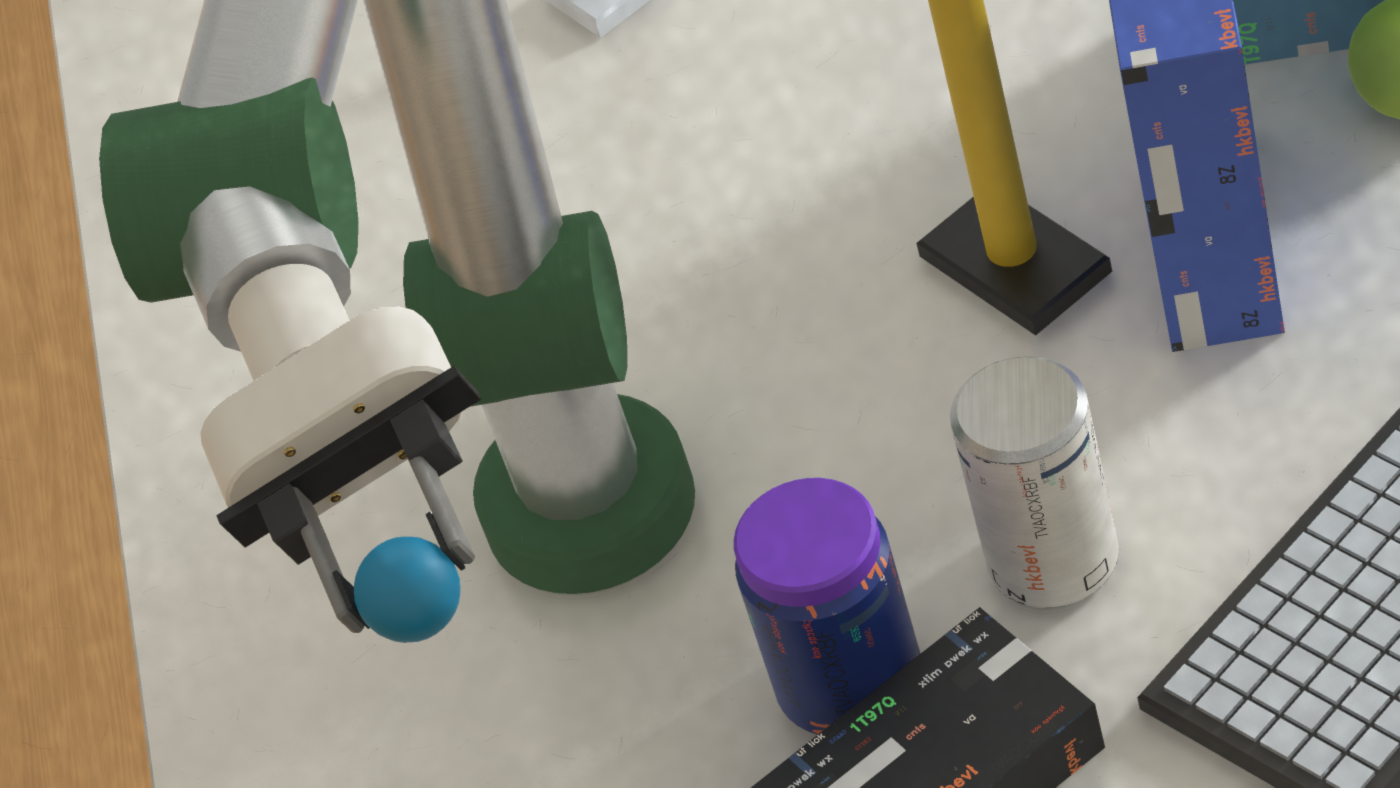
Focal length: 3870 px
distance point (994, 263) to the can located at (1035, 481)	0.24 m.
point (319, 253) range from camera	1.65 m.
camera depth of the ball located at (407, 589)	1.53 m.
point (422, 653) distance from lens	1.98 m.
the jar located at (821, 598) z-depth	1.80 m.
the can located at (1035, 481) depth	1.83 m.
